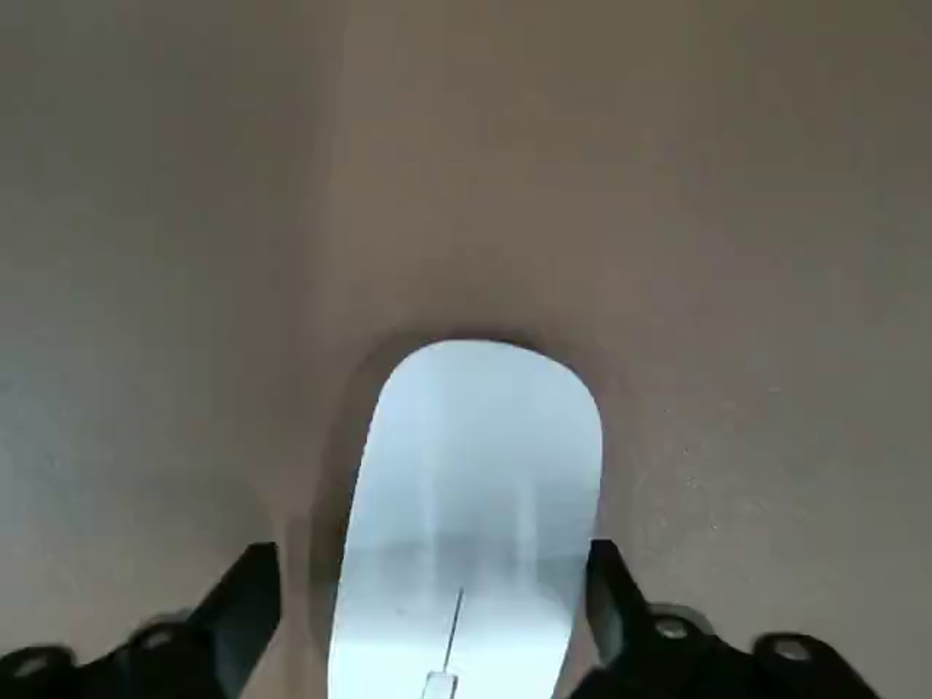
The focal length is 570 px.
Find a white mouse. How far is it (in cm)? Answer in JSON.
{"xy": [476, 495], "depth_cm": 13.3}
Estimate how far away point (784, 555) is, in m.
0.149
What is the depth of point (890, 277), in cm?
14.2
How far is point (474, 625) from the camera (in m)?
0.134
